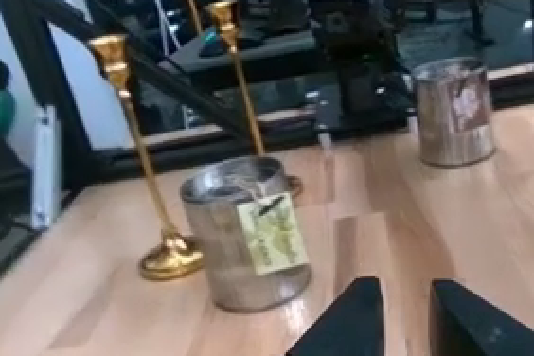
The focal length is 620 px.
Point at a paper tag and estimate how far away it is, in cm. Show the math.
Location: (266, 214)
Edge pixels: (263, 200), (282, 269)
Size in pixels = √((282 − 263)² + (269 − 200)²) = 72 px
Real size ≈ 5.0 cm
Depth = focal length × real size / size in pixels = 620 × 5.0 / 72 = 43.1 cm
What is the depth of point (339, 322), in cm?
8.5
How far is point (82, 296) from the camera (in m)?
0.508
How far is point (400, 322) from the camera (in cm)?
39.9
